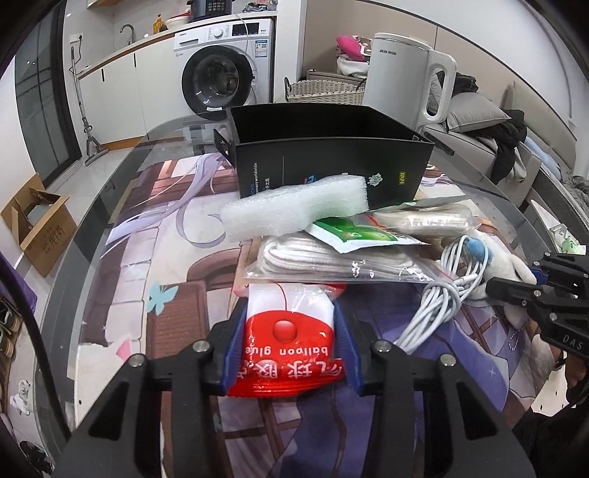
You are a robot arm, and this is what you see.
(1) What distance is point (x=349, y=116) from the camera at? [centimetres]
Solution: It's about 24.0 cm away.
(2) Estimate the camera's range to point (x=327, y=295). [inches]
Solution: Approximately 4.5 in.
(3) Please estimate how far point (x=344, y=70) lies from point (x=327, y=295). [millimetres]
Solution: Roughly 1544 mm in a straight line.
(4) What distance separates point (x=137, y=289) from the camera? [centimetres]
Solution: Looks like 13.3 cm.
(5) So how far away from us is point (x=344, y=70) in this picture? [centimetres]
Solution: Its depth is about 110.3 cm.
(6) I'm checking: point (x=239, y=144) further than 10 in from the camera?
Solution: no
